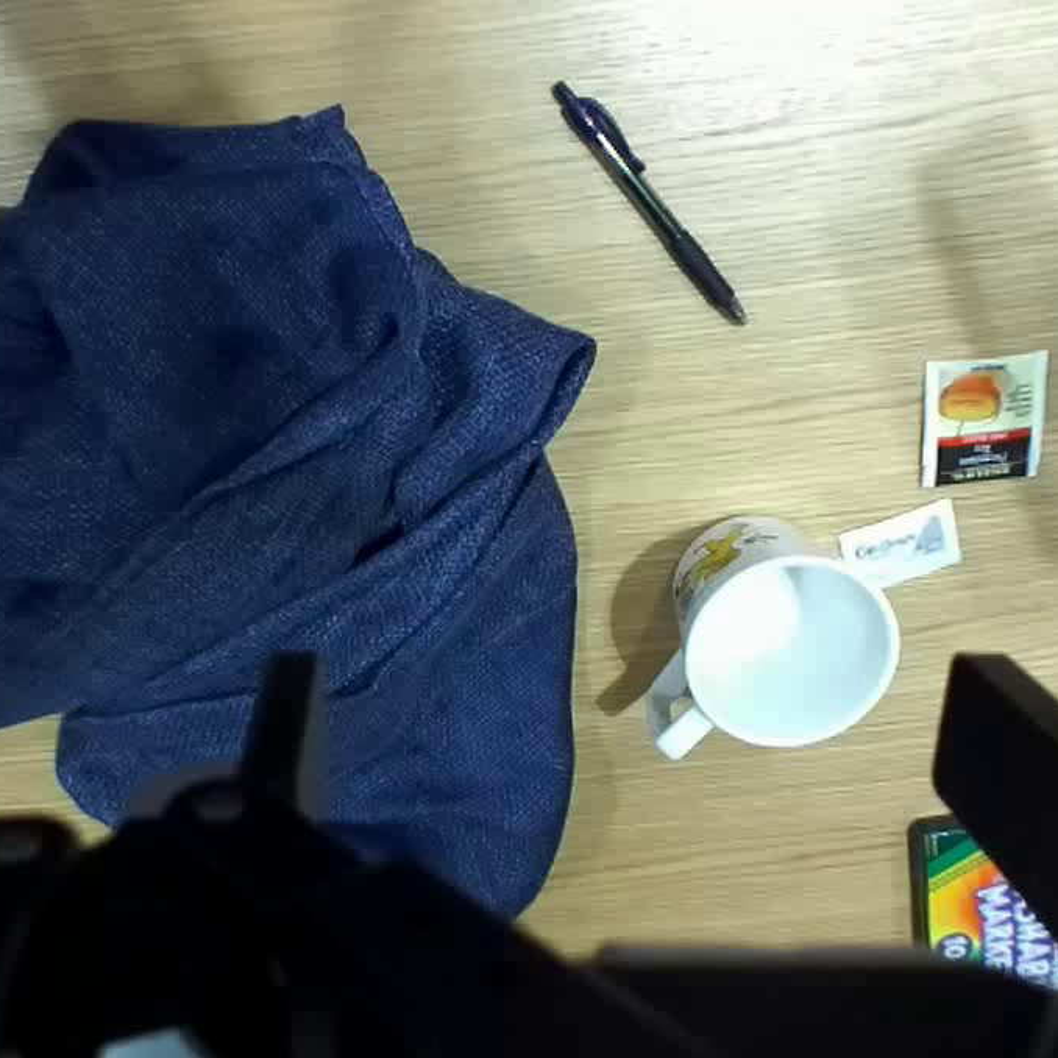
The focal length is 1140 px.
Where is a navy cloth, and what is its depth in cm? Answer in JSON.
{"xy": [172, 426], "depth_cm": 49.8}
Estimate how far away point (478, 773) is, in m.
0.60
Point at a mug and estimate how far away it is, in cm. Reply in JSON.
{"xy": [782, 668], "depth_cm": 56.4}
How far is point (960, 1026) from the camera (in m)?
0.09
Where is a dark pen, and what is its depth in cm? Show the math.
Pixel: (587, 119)
Edges: (560, 82), (746, 321)
Apparent size = √((746 - 560)² + (321 - 82)²) = 303 px
Real size ≈ 14.2 cm
Depth = focal length · real size / apparent size = 1140 · 14.2 / 303 = 53.4 cm
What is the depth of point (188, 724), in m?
0.58
